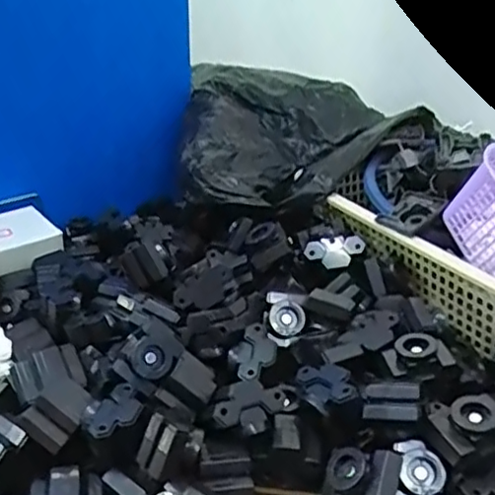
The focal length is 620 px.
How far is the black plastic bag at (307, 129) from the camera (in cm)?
80.5
